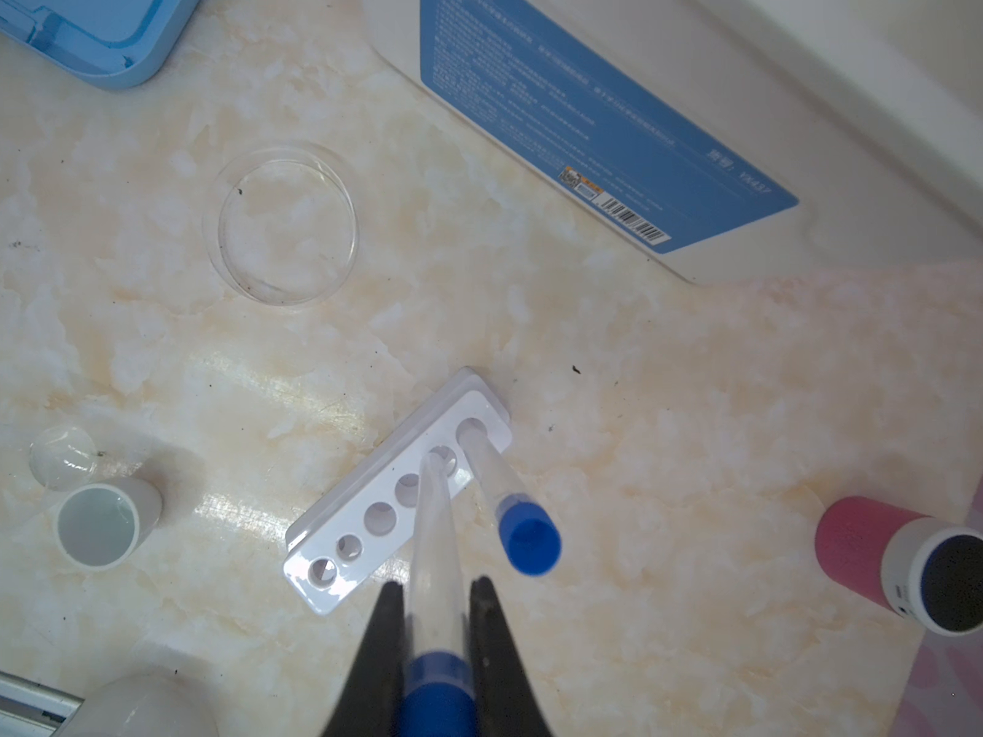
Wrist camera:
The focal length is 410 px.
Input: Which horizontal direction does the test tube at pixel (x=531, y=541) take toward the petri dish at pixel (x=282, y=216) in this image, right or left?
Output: left
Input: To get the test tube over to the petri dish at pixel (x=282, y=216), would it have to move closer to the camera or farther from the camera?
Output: farther
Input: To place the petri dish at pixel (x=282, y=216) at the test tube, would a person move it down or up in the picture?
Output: down
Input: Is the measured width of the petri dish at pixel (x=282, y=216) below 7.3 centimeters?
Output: no
